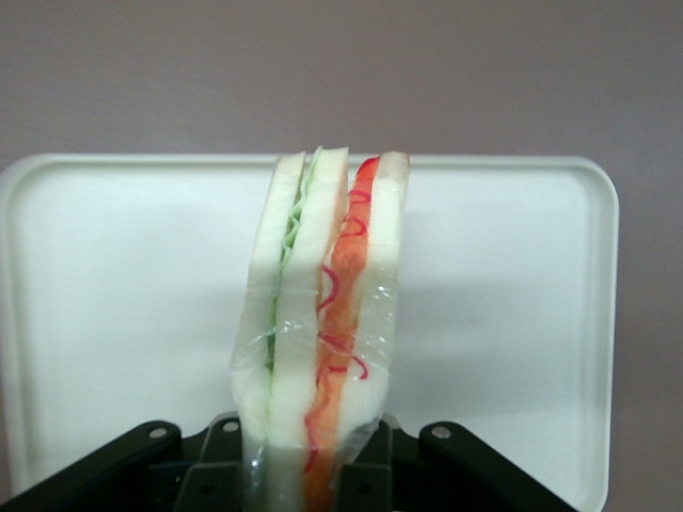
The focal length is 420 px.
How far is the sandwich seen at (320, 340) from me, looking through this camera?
11.7 cm

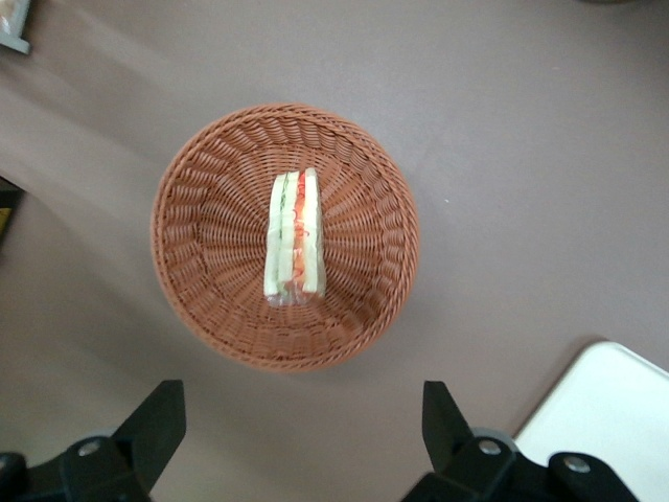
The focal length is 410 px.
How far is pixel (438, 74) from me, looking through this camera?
44.9 cm

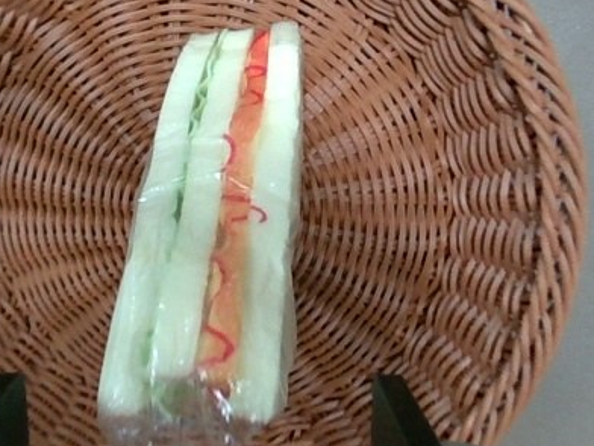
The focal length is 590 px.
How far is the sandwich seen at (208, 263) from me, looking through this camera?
17.0 cm

